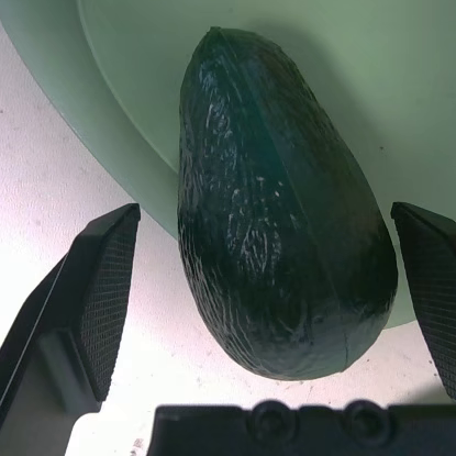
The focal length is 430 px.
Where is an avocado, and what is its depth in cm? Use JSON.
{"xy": [281, 214], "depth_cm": 8.9}
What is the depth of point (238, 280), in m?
0.093
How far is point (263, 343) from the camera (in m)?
0.097
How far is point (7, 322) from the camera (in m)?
0.170
